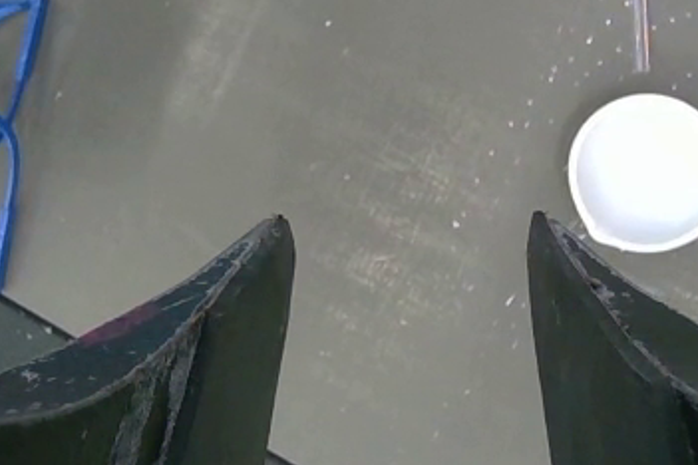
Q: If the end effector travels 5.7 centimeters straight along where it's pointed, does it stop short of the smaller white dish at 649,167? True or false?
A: True
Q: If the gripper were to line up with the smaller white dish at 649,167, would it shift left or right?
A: I'd say right.
